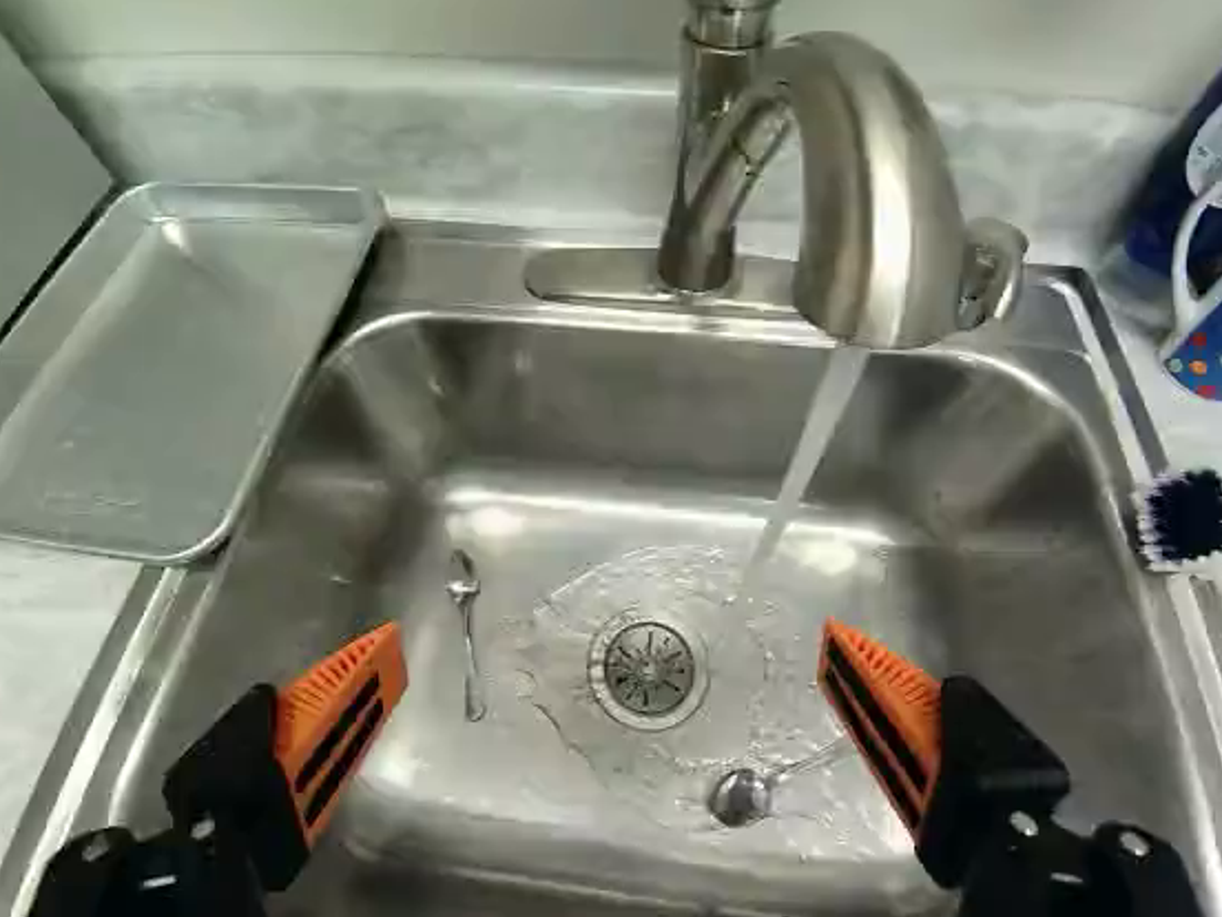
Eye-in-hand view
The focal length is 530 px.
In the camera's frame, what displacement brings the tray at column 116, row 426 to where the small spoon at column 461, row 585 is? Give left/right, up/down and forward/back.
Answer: 19.1 centimeters to the right, then 13.1 centimeters down, then 16.5 centimeters forward.
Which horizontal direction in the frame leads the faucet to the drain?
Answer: Left.
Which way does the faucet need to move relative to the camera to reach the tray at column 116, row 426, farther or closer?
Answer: Farther.
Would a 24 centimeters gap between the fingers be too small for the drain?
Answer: No.
